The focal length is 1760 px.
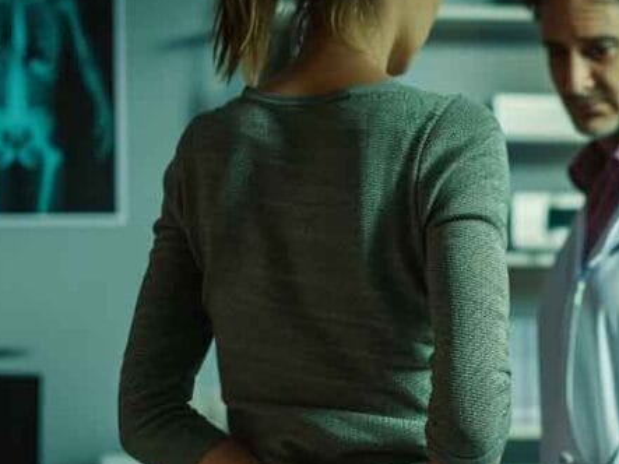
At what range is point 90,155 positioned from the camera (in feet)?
14.7

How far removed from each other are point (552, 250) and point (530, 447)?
0.61 m

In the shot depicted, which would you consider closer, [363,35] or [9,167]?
[363,35]

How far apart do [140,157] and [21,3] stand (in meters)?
0.49

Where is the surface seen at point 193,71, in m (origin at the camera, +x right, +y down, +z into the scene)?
(-0.29, -0.40, 4.47)

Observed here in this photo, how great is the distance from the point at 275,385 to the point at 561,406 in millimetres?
961

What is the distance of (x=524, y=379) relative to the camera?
4.29 meters

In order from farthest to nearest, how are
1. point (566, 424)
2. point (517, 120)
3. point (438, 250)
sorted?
point (517, 120), point (566, 424), point (438, 250)

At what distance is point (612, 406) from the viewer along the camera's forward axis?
2.05 metres

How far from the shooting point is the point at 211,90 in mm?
4481

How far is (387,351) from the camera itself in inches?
47.1

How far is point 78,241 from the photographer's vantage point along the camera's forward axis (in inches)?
176

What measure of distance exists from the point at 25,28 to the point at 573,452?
273cm

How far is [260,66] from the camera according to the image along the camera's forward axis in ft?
4.17

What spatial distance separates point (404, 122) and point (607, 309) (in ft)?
3.03

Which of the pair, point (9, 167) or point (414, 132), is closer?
point (414, 132)

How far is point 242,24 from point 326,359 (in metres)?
0.25

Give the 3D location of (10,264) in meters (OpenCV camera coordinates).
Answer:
(-0.75, 0.08, 4.48)

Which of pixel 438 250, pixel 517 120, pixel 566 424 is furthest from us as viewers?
pixel 517 120

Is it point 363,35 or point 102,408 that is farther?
point 102,408

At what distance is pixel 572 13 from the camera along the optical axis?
2192 mm

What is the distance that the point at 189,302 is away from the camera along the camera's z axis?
1345 millimetres

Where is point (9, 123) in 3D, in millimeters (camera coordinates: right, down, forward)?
(-751, -272, 4492)
